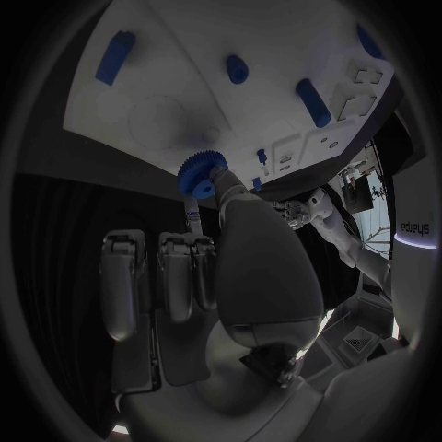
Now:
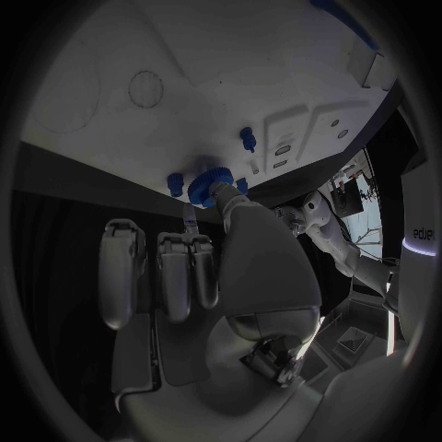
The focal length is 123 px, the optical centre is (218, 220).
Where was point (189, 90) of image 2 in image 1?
[231, 135]
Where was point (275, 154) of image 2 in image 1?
[280, 162]
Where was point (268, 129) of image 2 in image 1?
[274, 149]
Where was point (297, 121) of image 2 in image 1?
[294, 143]
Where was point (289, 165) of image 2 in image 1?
[292, 168]
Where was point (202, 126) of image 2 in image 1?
[235, 150]
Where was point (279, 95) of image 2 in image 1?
[281, 131]
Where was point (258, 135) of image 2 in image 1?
[268, 153]
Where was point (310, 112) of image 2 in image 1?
[303, 137]
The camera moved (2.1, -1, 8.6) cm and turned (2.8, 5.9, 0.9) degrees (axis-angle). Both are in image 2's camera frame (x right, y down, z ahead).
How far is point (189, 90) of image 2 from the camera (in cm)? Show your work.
In image 1: (231, 135)
Lens distortion: too large to triangulate
Depth by eye ≈ 6.6 cm
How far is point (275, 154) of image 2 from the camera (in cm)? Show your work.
In image 1: (280, 162)
Lens distortion: too large to triangulate
Depth by eye ≈ 15.7 cm
